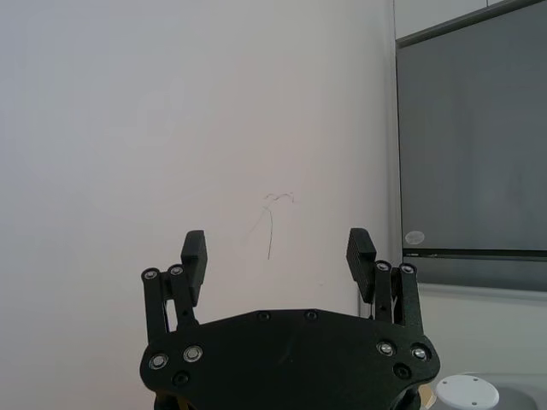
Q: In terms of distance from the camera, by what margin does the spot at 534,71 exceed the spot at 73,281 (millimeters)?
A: 617
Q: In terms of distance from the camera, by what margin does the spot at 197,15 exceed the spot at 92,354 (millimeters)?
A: 152
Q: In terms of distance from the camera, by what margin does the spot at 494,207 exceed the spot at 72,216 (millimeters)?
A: 658
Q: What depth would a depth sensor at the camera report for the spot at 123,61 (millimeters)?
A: 468
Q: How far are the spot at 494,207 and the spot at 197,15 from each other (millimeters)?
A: 1027
